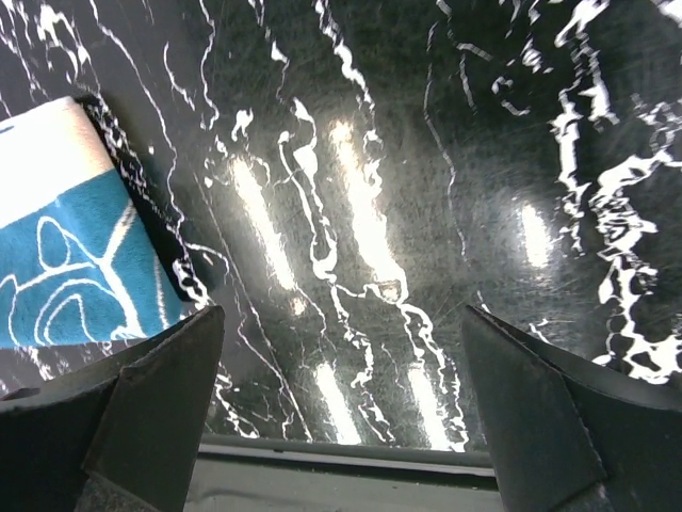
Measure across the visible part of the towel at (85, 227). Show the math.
Real span: about 18.9 cm
Endpoints: (80, 107), (91, 340)
Span in pixels = sqrt((91 - 80)^2 + (340 - 107)^2) = 233 px
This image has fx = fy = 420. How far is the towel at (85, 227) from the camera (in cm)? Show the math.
Distance = focal length * real span / span in pixels = 420 * 18.9 / 233 = 34.1 cm
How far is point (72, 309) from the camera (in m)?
0.353
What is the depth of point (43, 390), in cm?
7.8
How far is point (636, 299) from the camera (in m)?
0.233
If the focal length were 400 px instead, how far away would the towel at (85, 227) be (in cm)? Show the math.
Distance = focal length * real span / span in pixels = 400 * 18.9 / 233 = 32.4 cm
